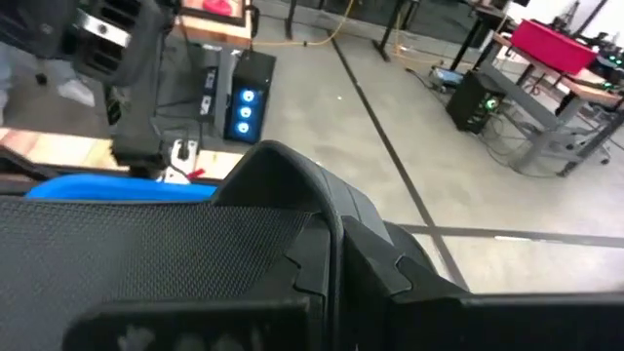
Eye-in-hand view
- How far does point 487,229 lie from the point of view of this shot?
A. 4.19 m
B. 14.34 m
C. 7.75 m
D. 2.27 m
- D
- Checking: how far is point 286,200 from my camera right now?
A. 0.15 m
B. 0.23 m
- A
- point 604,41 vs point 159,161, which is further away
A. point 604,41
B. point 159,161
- A
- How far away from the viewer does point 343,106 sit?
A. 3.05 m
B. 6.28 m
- A
